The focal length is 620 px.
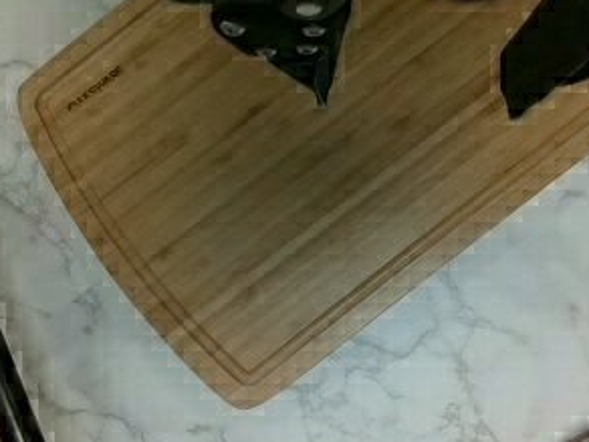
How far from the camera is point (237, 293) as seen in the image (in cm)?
43.2

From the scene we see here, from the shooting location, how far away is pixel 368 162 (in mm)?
432

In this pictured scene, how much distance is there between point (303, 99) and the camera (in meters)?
0.438

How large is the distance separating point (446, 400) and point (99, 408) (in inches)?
9.65

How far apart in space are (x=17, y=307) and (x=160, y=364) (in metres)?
0.115

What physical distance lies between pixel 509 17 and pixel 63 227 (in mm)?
354

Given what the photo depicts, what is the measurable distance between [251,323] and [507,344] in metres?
0.176

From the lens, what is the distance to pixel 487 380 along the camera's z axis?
426mm

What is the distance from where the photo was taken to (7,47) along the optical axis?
0.480 meters

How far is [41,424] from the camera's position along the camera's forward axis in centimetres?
45.2

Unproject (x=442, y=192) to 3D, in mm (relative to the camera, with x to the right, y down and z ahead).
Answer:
(102, -19, 428)

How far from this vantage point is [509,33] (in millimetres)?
431

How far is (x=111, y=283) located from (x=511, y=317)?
0.285 metres

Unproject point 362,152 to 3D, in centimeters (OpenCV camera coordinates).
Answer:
(4.7, -4.8, 43.3)

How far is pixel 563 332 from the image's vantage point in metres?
0.426

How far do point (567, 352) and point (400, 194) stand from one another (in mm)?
155

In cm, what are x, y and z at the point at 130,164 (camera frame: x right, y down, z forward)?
(-11.8, -4.1, 44.8)

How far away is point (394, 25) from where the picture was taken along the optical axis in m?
0.437
